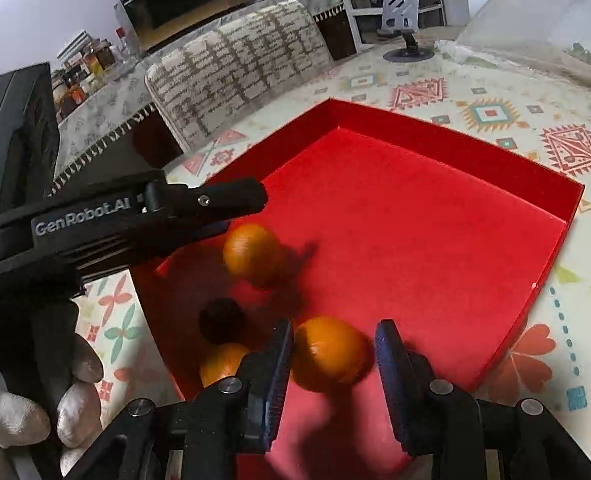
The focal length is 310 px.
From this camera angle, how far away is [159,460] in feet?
0.192

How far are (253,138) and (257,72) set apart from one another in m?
0.325

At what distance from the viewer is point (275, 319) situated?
0.177 m

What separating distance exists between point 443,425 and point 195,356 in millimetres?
156

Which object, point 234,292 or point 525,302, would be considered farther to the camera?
point 234,292

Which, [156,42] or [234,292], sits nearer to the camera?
[234,292]

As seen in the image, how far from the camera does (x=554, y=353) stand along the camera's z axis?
10.6cm

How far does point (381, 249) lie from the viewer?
0.602ft

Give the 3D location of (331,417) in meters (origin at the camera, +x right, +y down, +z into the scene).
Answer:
(0.015, 0.085, 0.130)

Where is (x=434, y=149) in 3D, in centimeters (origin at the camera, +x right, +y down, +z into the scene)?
(10.3, -7.0, 20.9)

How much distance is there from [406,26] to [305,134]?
0.862 ft

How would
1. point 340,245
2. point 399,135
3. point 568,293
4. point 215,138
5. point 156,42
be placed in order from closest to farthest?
point 568,293, point 340,245, point 399,135, point 215,138, point 156,42

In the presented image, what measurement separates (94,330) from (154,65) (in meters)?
0.490

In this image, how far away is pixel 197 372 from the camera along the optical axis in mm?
164

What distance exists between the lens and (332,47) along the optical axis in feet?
4.344

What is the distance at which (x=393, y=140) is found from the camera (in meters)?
0.241

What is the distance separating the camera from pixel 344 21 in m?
1.267

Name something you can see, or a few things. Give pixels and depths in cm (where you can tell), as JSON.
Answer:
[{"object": "clear mesh food cover", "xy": [587, 1]}, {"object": "red tray", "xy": [412, 201], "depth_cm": 19.9}, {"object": "orange", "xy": [253, 252], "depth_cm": 18.2}, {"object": "dark round fruit", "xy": [220, 320], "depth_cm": 16.6}]
